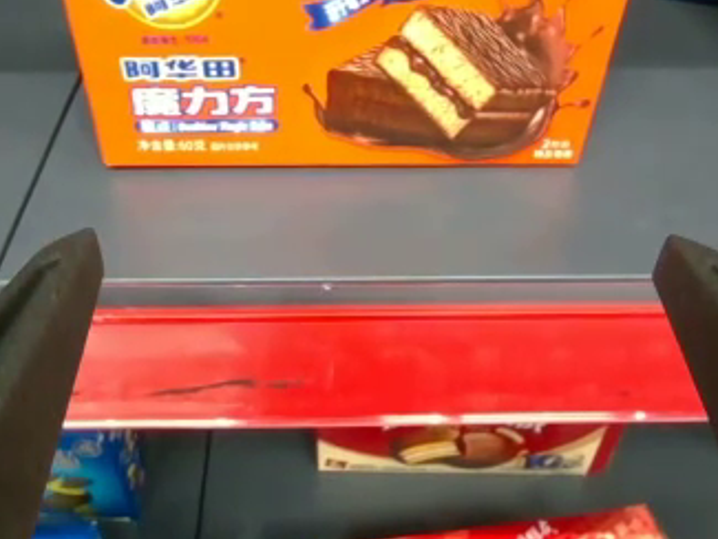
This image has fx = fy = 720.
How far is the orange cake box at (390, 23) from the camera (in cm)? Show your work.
Physical size ≈ 20.9 cm
Endpoints: (71, 23), (619, 23)
Size in the image = 619 - 71 = 548 px
Distance = focal length × physical size / size in the image = 720 × 20.9 / 548 = 27.5 cm
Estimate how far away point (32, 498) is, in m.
0.096
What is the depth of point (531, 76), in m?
0.291
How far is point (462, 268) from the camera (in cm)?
26.6
